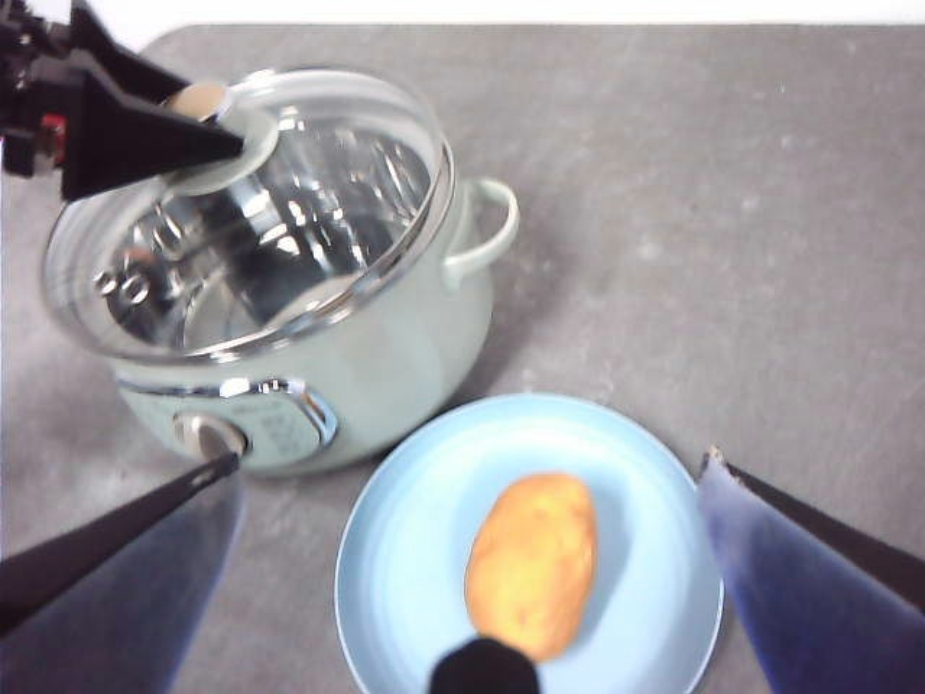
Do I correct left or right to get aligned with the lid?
left

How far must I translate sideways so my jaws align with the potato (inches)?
right: 1

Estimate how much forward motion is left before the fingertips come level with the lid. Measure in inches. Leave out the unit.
15

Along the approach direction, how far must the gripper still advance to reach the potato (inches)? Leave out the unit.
5

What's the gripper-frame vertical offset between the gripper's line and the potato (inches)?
down: 5

